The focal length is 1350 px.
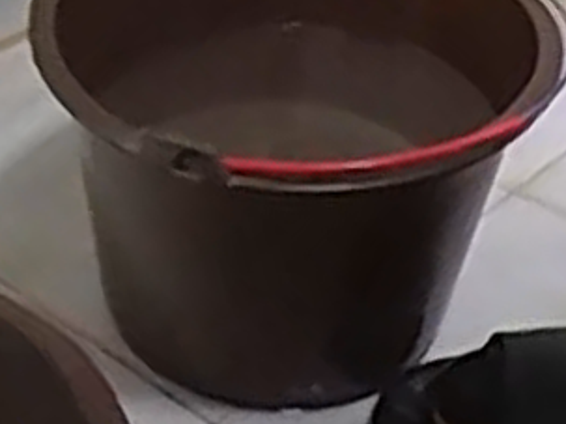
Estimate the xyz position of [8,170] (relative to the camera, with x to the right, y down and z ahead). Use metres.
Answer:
(-0.178, -0.027, 0.878)

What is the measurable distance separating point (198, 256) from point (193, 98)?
0.169 m

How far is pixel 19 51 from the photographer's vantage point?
0.974 m

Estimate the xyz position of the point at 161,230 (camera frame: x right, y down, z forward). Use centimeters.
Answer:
(-5.7, 0.9, 64.0)

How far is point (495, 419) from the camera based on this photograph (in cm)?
66.3

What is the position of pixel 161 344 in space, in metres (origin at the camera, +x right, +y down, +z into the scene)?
(-0.062, 0.067, 0.695)

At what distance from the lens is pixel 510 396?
67.3 centimetres

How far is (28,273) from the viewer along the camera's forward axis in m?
0.788

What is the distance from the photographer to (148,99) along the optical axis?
2.530 feet

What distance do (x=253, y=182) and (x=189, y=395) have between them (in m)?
0.170

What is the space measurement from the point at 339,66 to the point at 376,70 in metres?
0.029

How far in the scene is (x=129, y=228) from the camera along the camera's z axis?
64.1cm

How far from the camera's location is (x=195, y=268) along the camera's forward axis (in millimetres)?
659

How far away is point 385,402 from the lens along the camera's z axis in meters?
0.724

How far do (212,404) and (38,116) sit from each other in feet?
0.918

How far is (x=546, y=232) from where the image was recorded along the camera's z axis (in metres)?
0.901
